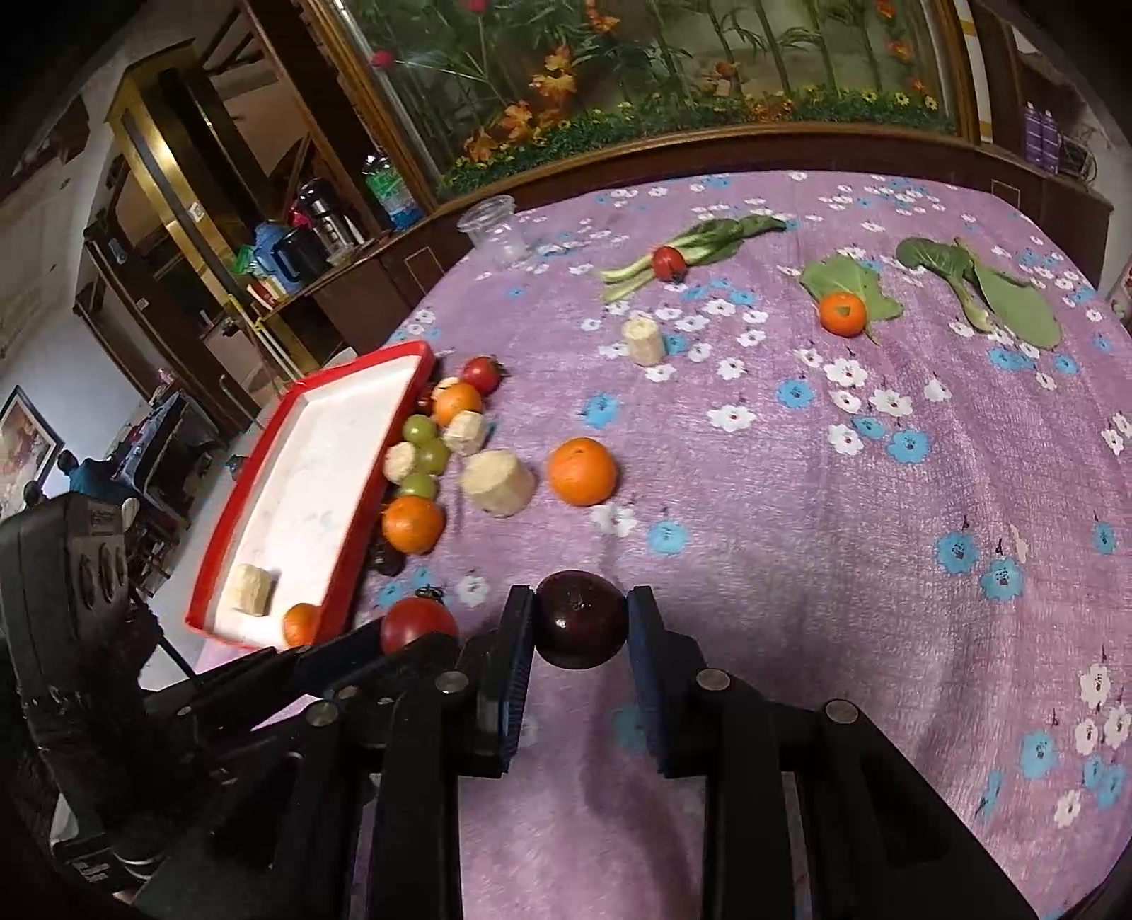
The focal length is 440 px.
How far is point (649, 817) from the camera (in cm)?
13.2
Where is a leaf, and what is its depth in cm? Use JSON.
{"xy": [831, 276], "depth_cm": 27.4}
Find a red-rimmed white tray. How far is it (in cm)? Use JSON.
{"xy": [301, 512], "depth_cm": 32.2}
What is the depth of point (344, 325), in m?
1.502
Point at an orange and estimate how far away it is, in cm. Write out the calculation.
Position in the image: (579, 468)
Edge pixels: (562, 443), (601, 502)
Apparent size = √((601 - 562)² + (502 - 443)²) = 71 px
Physical size ≈ 3.6 cm
Distance from the camera = focal length × physical size / apparent size = 440 × 3.6 / 71 = 22.3 cm
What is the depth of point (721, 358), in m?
0.268
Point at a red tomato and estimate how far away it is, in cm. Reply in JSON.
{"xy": [410, 618], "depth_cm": 14.9}
